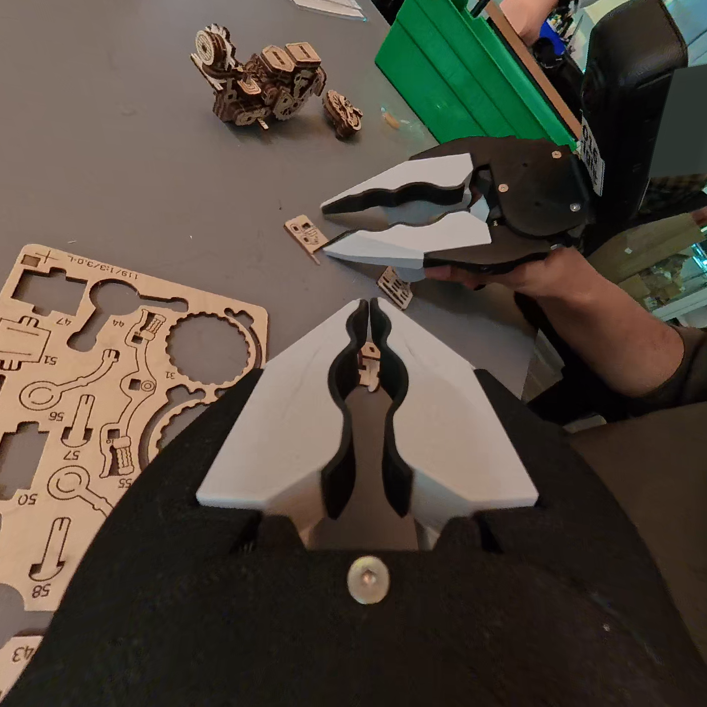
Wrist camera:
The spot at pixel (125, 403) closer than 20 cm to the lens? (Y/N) Y
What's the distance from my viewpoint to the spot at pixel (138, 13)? 22 cm
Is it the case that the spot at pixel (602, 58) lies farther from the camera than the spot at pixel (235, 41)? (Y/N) N
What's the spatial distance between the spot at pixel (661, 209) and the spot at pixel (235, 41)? 207 cm
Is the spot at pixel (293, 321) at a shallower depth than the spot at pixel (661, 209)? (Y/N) Y
